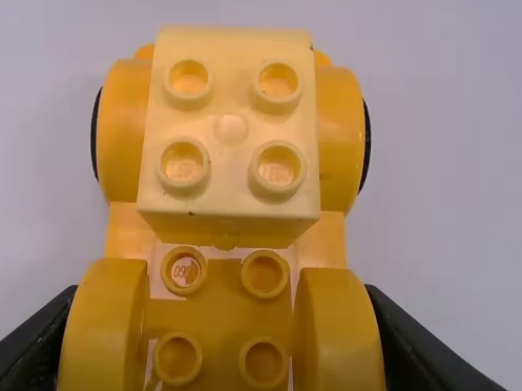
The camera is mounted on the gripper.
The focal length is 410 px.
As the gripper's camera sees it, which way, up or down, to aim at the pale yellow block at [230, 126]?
Up
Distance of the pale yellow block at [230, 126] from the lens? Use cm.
7.4 cm
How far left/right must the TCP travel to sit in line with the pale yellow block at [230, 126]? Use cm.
Right 0.3 cm
